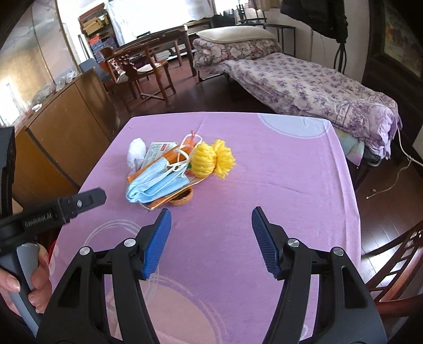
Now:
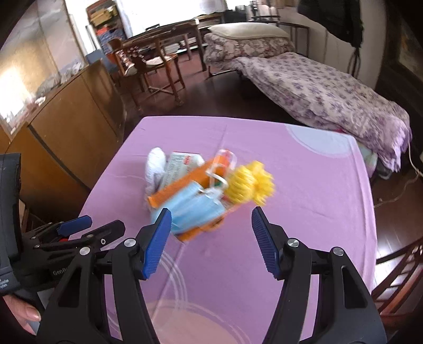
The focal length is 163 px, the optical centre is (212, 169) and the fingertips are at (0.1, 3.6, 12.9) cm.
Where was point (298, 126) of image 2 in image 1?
[271, 114]
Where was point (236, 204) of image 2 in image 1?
[200, 177]
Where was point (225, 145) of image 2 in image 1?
[201, 134]
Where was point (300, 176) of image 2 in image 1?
[270, 156]
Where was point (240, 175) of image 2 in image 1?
[199, 149]
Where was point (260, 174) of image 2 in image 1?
[219, 148]
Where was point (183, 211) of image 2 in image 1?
[153, 184]
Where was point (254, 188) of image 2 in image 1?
[214, 161]
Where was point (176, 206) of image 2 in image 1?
[146, 179]
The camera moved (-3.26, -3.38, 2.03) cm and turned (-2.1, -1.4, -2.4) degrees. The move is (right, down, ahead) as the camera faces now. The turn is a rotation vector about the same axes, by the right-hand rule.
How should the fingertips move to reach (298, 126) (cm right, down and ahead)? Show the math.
In image 1: (271, 114)
Lens distortion: too large to triangulate
Estimated depth ≈ 26.8 cm
Right of the camera ≈ 16.2 cm
Down from the camera ≈ -8.2 cm
From the fingertips = (right, down, depth) - fingertips = (16.2, -8.2, 26.8) - (0.1, 3.6, 12.9) = (16.1, -11.8, 13.9) cm
If I closed now, would that point be between the fingertips? no
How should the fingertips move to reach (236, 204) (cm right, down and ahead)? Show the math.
In image 1: (200, 177)
Lens distortion: small
With the camera's turn undone = (200, 177) rotated by (2.1, 1.4, 2.4) degrees = (204, 171)
Shift in y = 171 - 204 = -33 px
Pixels from centre = 171 - 169 = 2 px
Depth = (focal length × move down - pixels from centre × move ahead) / shift = (163 × (-3.38) - 2 × 2.03) / (-33) = (-550.94 - 4.06) / (-33) = -555 / (-33) = 16.8 cm
Right of the camera ≈ 2.6 cm
Down from the camera ≈ 3.7 cm
From the fingertips = (right, down, depth) - fingertips = (2.6, 3.7, 16.8) - (0.1, 3.6, 12.9) = (2.5, 0.1, 3.9) cm
If I closed now, would that point be between the fingertips? no
